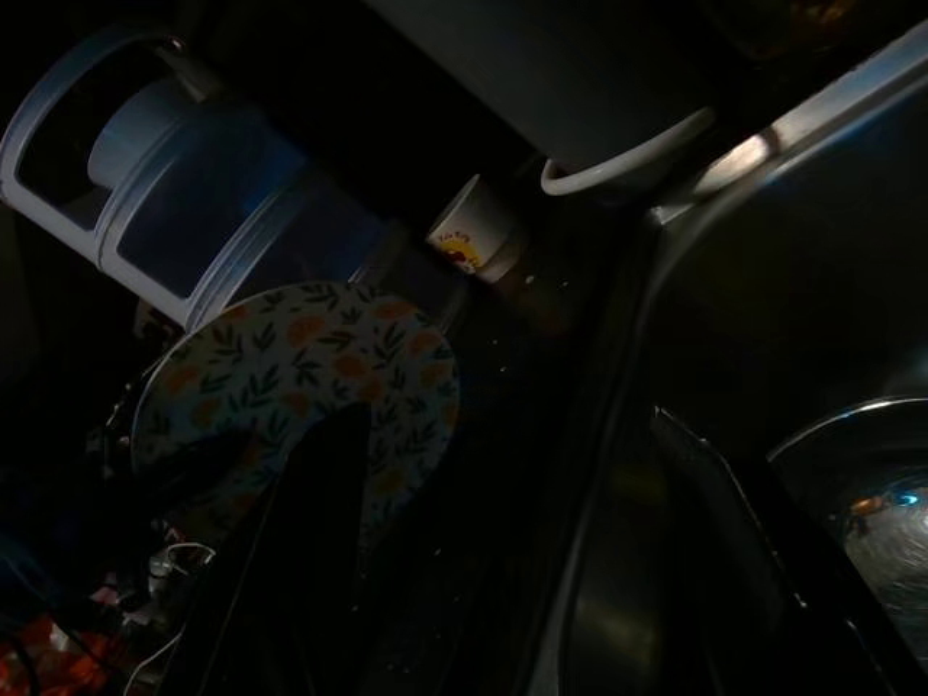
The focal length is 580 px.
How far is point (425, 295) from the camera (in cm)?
60.0
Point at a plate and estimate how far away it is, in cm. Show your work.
Position in the image: (295, 354)
Edges: (137, 410), (456, 416)
Size in pixels = √((456 − 137)² + (416 − 410)²) = 319 px
True size ≈ 19.6 cm
Depth = focal length × true size ÷ size in pixels = 580 × 19.6 ÷ 319 = 35.6 cm
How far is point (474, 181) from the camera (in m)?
0.568
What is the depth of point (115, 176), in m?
0.533
